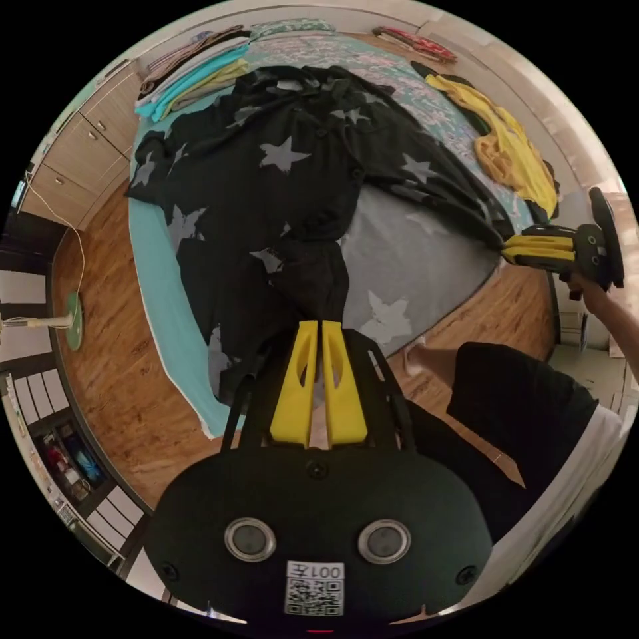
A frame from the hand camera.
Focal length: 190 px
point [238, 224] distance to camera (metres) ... 0.231
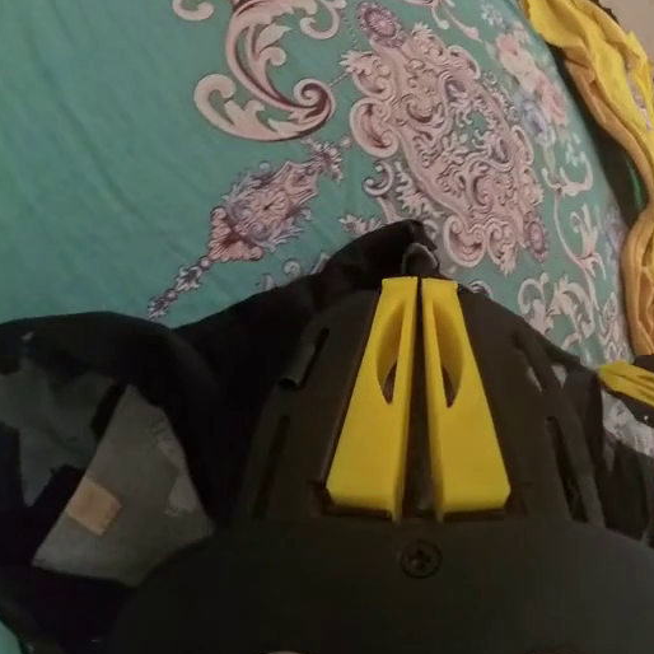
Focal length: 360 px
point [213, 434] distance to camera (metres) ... 0.132
